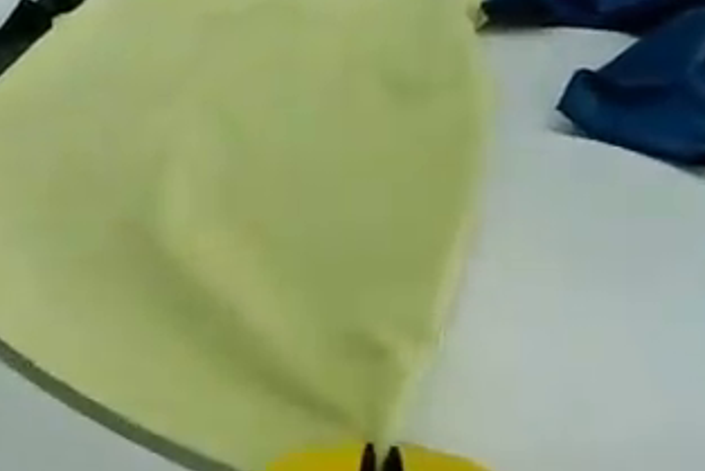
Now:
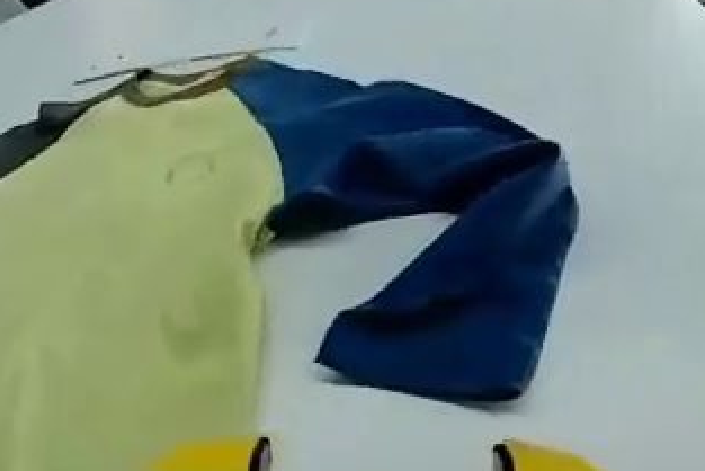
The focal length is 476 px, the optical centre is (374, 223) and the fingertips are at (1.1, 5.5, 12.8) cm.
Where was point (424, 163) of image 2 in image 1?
out of view
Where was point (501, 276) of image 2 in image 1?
[689, 81]
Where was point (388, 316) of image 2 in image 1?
[613, 86]
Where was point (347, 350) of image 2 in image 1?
[582, 103]
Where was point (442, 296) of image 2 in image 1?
[650, 83]
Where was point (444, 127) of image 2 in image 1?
out of view
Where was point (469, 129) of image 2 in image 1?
out of view
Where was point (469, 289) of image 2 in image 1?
[669, 84]
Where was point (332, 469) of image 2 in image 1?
[578, 200]
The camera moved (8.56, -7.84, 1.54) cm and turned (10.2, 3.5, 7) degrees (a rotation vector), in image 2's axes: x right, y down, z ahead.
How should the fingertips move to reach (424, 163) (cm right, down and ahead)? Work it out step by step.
Match in image 1: out of view, so can't triangulate
Depth by eye ≈ 25.9 cm
Right of the camera = (x - centre x) * depth / focal length = (424 - 374) * 25.9 / 476 = 2.7 cm
Down from the camera = (y - centre y) * depth / focal length = (163 - 223) * 25.9 / 476 = -3.3 cm
From the fingertips = (right, down, depth) - fingertips = (2.7, -3.3, 25.9) - (1.1, 5.5, 12.8) = (1.6, -8.8, 13.1) cm
Is that point where the fingertips would close? no
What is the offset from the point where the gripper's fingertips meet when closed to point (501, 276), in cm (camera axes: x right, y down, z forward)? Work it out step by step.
Match in image 1: (689, 81)
Lens distortion: too large to triangulate
Depth by eye ≈ 20.4 cm
Right of the camera ≈ 5.6 cm
Down from the camera ≈ 2.3 cm
From the fingertips = (right, down, depth) - fingertips = (5.6, 2.3, 20.4) - (1.1, 5.5, 12.8) = (4.5, -3.2, 7.6) cm
Is that point where the fingertips would close? no
